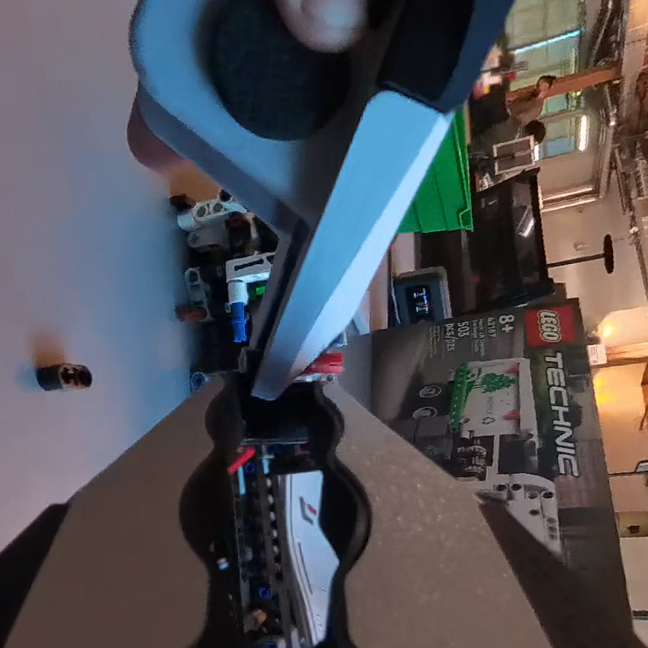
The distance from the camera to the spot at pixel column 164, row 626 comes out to 6.7 centimetres.
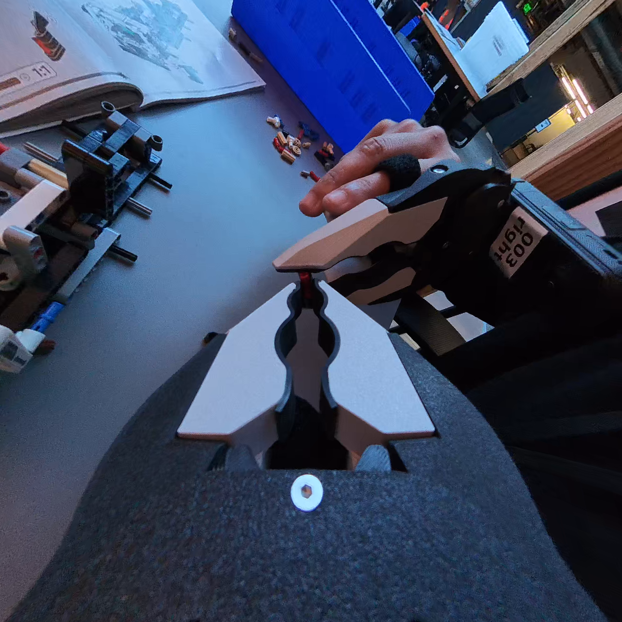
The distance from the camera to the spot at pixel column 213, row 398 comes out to 7.2 centimetres.
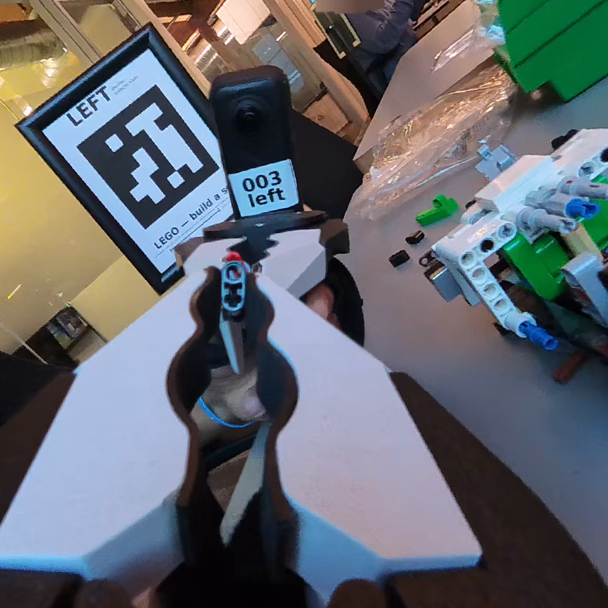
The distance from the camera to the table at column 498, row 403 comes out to 21.8 centimetres.
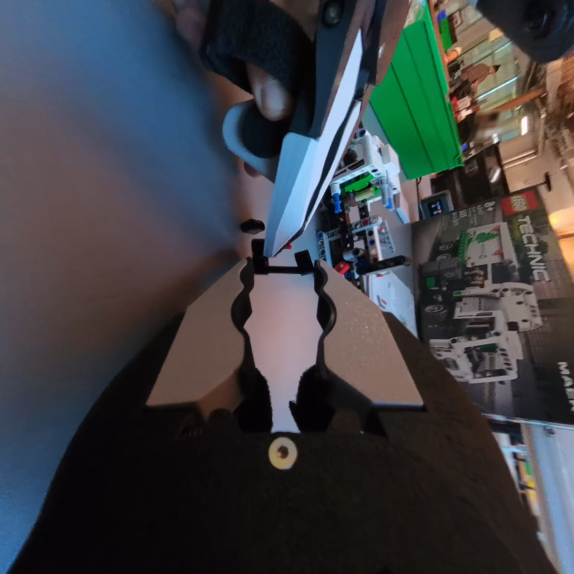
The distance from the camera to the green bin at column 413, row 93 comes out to 39.6 centimetres.
